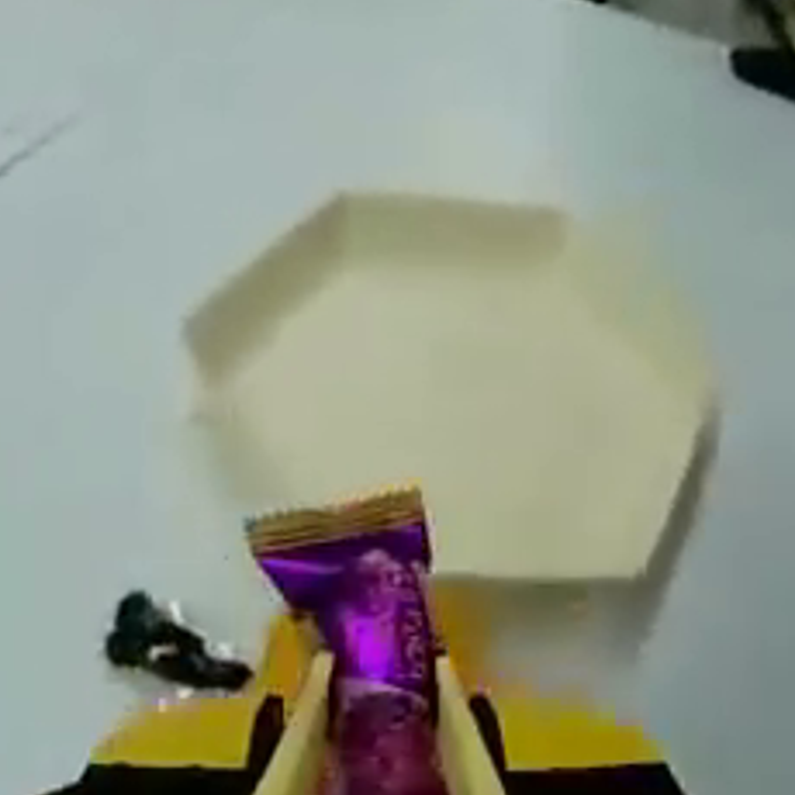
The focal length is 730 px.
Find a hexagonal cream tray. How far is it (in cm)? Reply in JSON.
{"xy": [468, 350], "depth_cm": 32.5}
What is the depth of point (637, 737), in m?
0.084
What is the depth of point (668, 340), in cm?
30.5
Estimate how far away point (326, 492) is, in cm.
27.2
